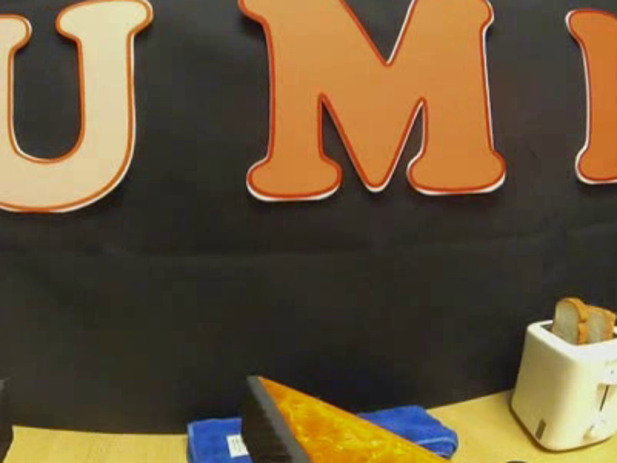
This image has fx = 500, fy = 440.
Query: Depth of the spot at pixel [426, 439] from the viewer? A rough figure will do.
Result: About 58 cm
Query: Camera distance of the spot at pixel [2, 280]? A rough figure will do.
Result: About 56 cm
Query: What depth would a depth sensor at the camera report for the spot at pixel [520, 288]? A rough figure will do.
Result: About 68 cm
